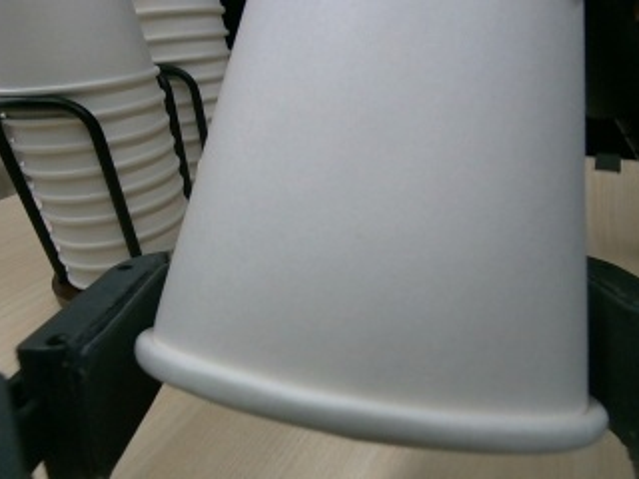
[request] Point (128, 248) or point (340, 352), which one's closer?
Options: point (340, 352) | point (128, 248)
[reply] point (340, 352)
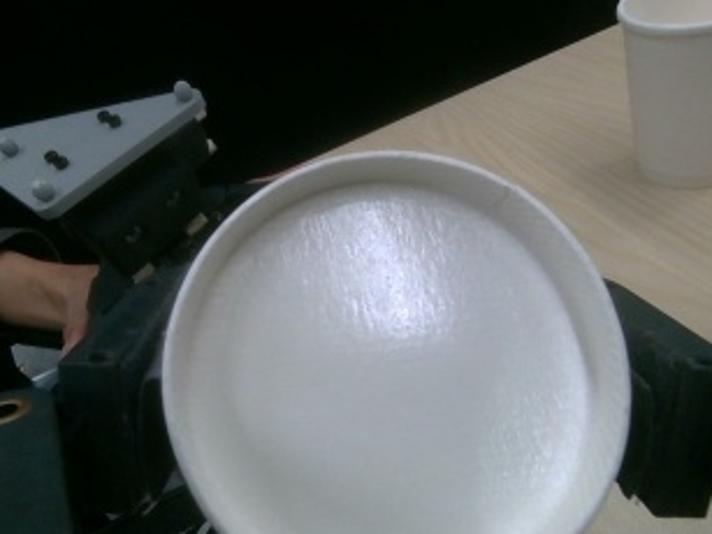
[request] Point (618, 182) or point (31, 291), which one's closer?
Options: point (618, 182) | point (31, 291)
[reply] point (31, 291)
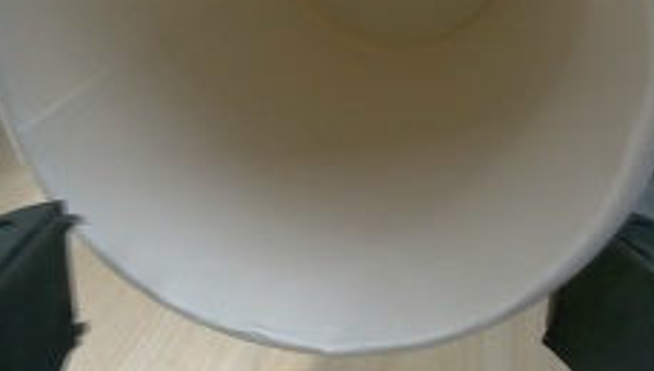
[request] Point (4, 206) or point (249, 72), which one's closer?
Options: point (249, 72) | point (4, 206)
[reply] point (249, 72)
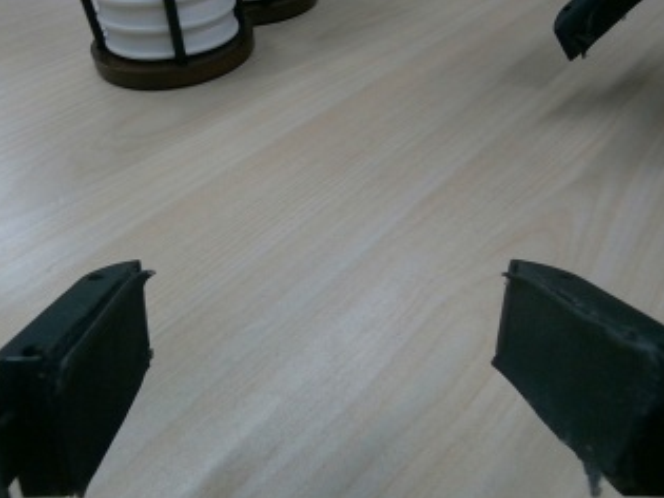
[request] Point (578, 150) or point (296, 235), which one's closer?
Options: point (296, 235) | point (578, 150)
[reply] point (296, 235)
